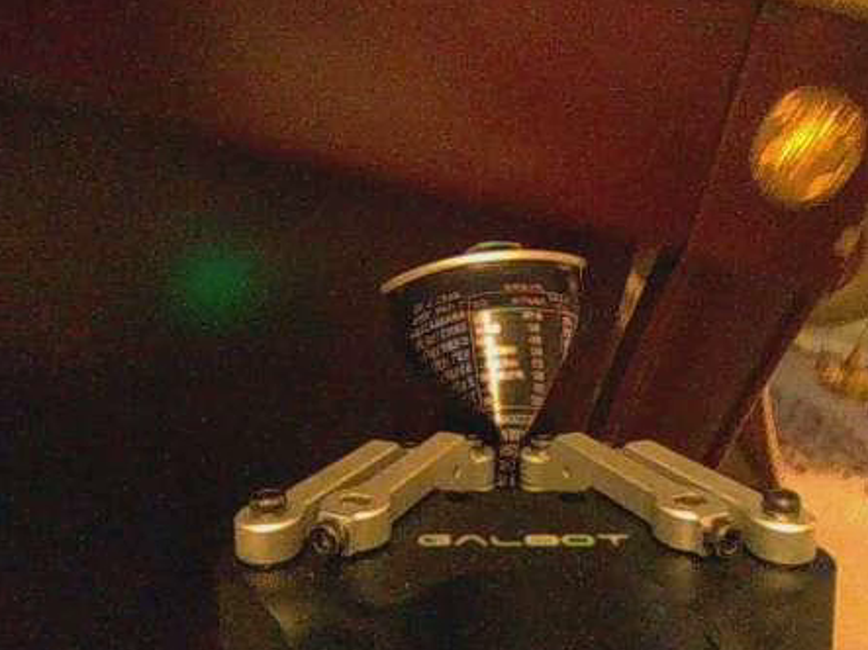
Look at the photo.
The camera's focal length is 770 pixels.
Prompt: how wide the round gold stud is?
(a) 45 mm
(b) 147 mm
(c) 67 mm
(d) 99 mm
Response: a

Prompt: Depth reading at the round gold stud?
(a) 318 mm
(b) 613 mm
Response: a

